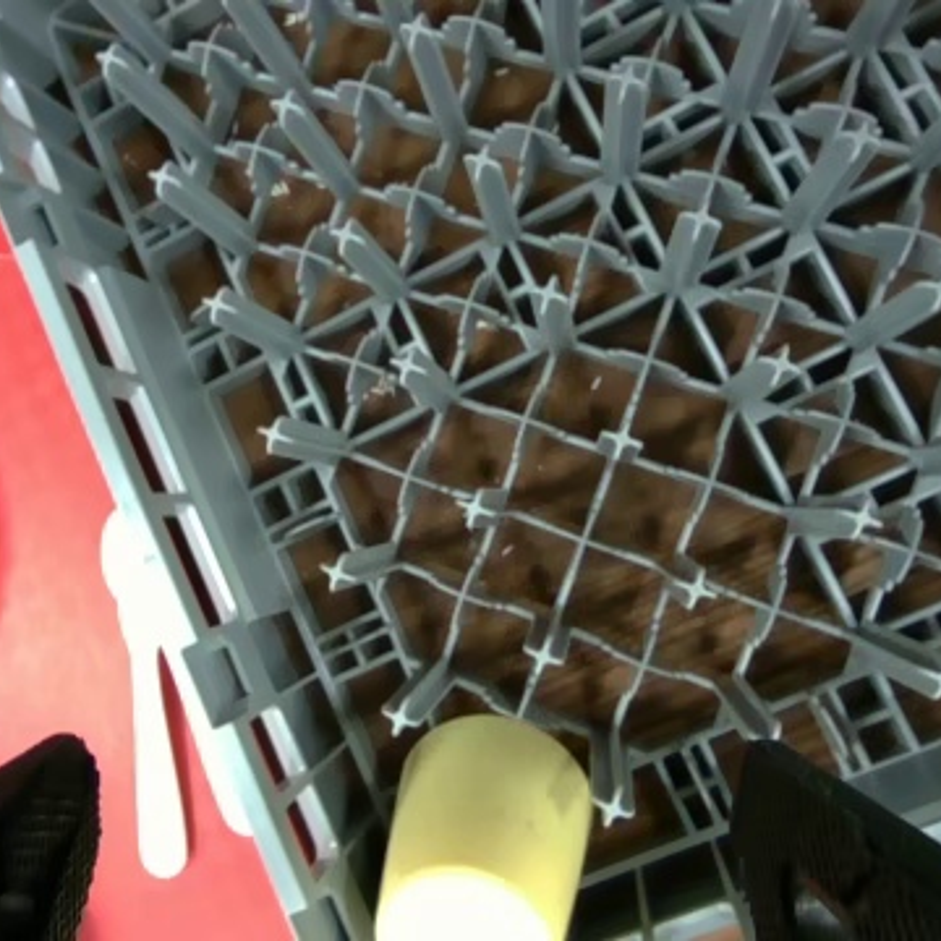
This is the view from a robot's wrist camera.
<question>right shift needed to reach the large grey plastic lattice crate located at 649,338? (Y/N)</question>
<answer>Y</answer>
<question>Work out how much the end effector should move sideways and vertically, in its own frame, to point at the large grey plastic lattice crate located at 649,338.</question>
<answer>9.7 cm to the right and 2.6 cm down</answer>
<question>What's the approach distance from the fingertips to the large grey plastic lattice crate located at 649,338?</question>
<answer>27.4 cm</answer>
